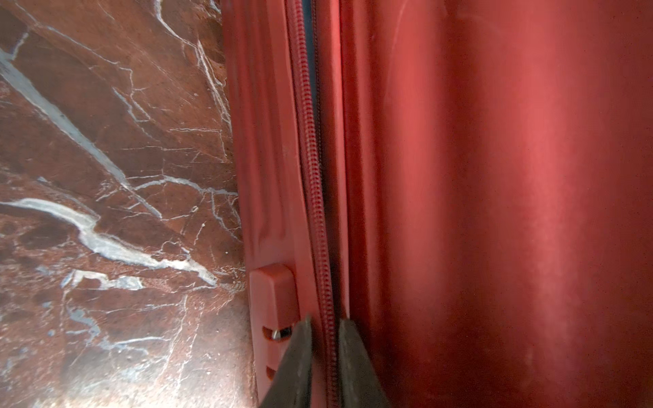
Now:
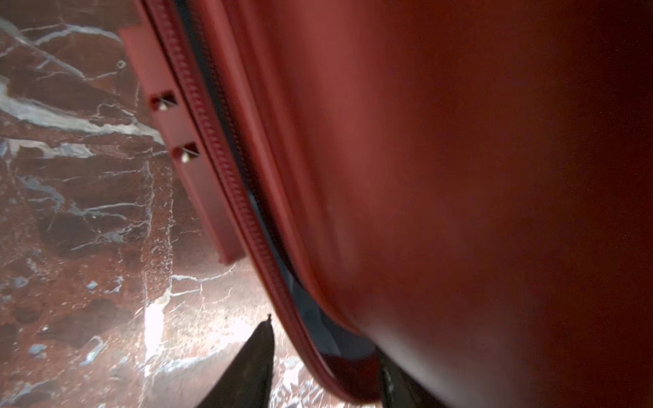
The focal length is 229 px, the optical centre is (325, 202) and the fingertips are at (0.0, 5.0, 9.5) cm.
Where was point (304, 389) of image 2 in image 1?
out of view
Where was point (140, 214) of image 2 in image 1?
[162, 349]
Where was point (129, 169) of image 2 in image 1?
[169, 303]
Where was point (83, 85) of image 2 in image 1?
[158, 225]
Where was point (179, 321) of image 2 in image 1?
out of view
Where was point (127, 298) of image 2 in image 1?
out of view
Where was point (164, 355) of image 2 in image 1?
out of view
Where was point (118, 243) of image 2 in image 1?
[131, 381]
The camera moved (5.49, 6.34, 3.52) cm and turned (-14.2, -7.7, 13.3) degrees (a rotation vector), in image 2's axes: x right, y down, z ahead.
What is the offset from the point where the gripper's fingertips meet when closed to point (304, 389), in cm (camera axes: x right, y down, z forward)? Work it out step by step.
Match in image 1: out of view, so can't triangulate
Depth ≈ 20.7 cm
Right of the camera ≈ -1.9 cm
Down from the camera ≈ 15.8 cm
Offset = (right, down, depth) − fingertips = (-1.9, 15.8, 20.7) − (0.0, 5.0, 9.5) = (-1.9, 10.8, 11.2) cm
Is that point where the fingertips would close? no
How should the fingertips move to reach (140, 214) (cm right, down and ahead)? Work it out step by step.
Match in image 1: (162, 349)
Lens distortion: small
Corrected for the turn = (162, 349) rotated by (14.2, 7.7, -13.3) degrees = (245, 295)
Parallax in x = 245 − 140 = 105 px
Pixels from centre = 245 − 325 = -80 px
Depth = (focal length × move right − pixels from centre × move ahead) ÷ parallax = (229 × 5.49 − (-80) × 3.52) ÷ 105 = (1257.21 − (-281.6)) ÷ 105 = 1538.81 ÷ 105 = 14.7 cm
Right of the camera = (x − centre x) × depth ÷ focal length = (140 − 325) × 14.7 ÷ 229 = -11.9 cm
Down from the camera = (y − centre y) × depth ÷ focal length = (214 − 202) × 14.7 ÷ 229 = 0.8 cm
Offset = (right, down, depth) − fingertips = (-11.9, 0.8, 14.7) − (0.0, 5.0, 9.5) = (-11.9, -4.2, 5.2) cm
Is that point where the fingertips would close? no
